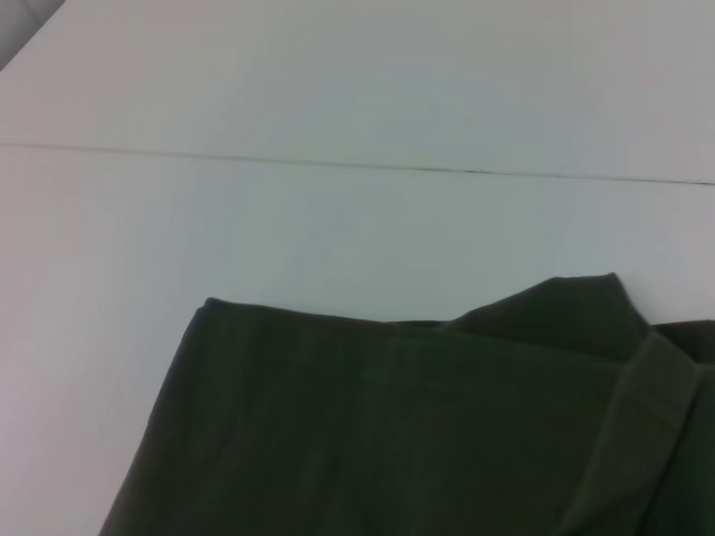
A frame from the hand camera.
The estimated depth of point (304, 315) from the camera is 303 mm.
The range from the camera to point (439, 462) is 236 mm.
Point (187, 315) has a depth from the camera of 400 mm.
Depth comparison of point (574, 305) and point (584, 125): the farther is point (584, 125).
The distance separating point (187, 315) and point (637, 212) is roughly 252 mm.
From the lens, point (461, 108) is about 416 mm away.
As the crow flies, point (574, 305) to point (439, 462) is 82 mm.
